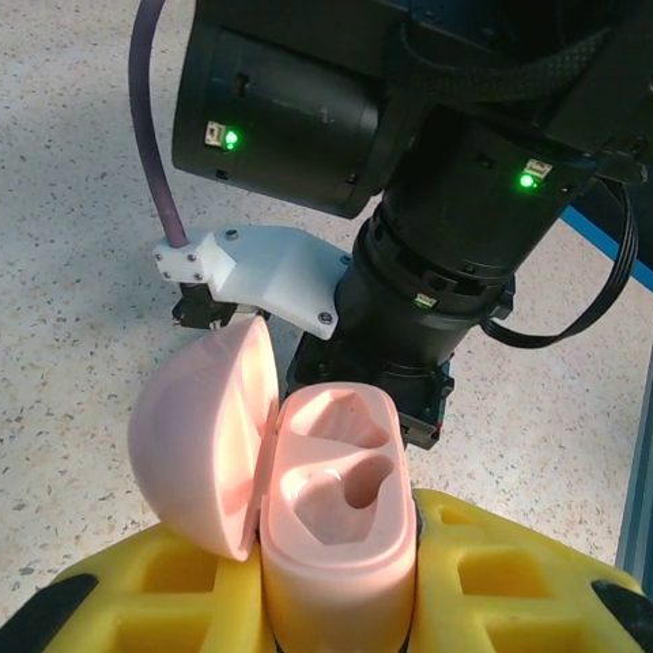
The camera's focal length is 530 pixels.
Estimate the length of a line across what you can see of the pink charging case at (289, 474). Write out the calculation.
Actual span ≈ 4.5 cm
Endpoints: (176, 355), (411, 603)
Span in the image = √((411 - 176)² + (603 - 355)²) = 342 px
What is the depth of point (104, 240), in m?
0.32
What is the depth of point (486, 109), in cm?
14.0
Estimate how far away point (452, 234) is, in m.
0.17
